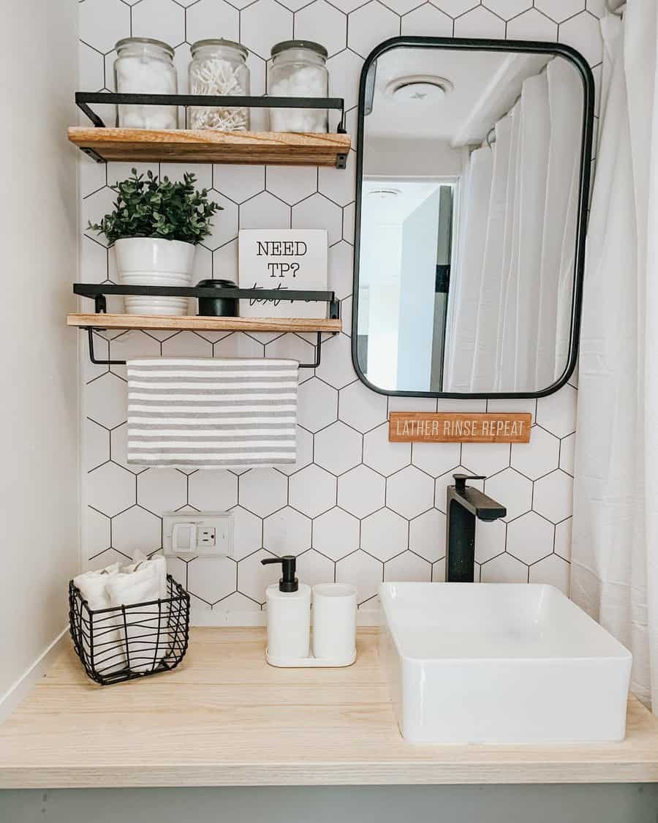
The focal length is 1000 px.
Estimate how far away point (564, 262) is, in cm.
168.5
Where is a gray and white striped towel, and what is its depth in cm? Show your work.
Position in the image: (211, 412)
Opposite edges: (129, 412), (295, 412)
Apparent size = 295 - 129 = 166 px
Actual size ≈ 26.2 cm
Distance = focal length · actual size / apparent size = 1000 · 26.2 / 166 = 157.8 cm
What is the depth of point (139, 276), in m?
1.530
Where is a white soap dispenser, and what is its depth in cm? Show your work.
Position in the image: (288, 614)
Opposite edges: (286, 554), (289, 664)
Apparent size = √((289 - 286)² + (664 - 554)²) = 110 px
Actual size ≈ 17.2 cm
Distance = focal length · actual size / apparent size = 1000 · 17.2 / 110 = 156.4 cm
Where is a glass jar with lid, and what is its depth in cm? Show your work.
Position in the image: (218, 80)
Opposite edges: (217, 39), (221, 130)
Apparent size = √((221 - 217)² + (130 - 39)²) = 91 px
Actual size ≈ 13.9 cm
Distance = focal length · actual size / apparent size = 1000 · 13.9 / 91 = 152.7 cm
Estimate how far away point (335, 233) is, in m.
1.674
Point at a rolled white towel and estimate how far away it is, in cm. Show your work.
Position in the image: (142, 617)
Opposite edges: (139, 562), (146, 671)
Apparent size = √((146 - 139)² + (671 - 562)²) = 109 px
Actual size ≈ 16.4 cm
Distance = focal length · actual size / apparent size = 1000 · 16.4 / 109 = 150.5 cm
